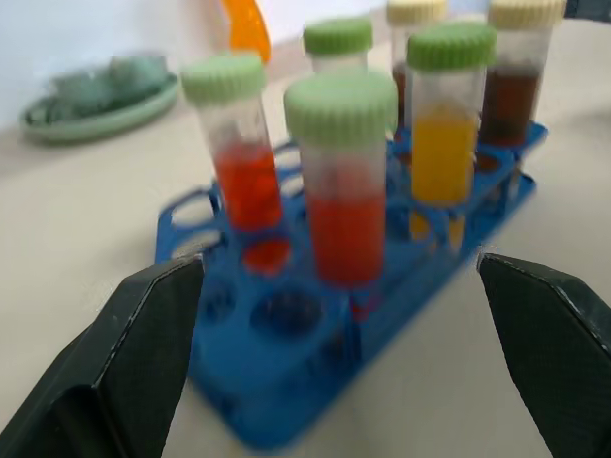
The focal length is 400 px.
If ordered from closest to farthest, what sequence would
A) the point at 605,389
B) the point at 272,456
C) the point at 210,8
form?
the point at 605,389, the point at 272,456, the point at 210,8

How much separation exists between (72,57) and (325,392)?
58.5 cm

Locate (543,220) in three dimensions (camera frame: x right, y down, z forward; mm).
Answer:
(145, -5, 238)

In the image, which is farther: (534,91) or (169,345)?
(534,91)

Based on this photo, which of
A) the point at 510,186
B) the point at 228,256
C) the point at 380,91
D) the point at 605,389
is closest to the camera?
the point at 605,389

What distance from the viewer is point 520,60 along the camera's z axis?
20.5 cm

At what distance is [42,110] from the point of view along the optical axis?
507 mm

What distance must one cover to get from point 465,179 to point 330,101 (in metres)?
0.108

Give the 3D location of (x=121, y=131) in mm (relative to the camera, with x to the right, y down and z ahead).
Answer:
(-218, -116, 467)

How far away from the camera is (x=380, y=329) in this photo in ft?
0.605

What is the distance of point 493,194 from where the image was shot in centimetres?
23.7

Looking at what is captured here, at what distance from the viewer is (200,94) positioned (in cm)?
17.0

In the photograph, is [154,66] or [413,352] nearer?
[413,352]

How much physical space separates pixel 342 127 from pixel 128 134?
1.353 ft

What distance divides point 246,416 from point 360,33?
0.190 metres

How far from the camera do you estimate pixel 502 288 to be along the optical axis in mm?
90

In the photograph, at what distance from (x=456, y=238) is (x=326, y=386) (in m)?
0.108

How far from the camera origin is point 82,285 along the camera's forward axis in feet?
0.808

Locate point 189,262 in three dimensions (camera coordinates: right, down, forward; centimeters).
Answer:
(-2.7, 0.8, 9.2)

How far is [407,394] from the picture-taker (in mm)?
160

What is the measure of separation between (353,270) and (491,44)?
10.7 cm

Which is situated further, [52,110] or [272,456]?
[52,110]

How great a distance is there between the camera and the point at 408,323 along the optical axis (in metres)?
0.189
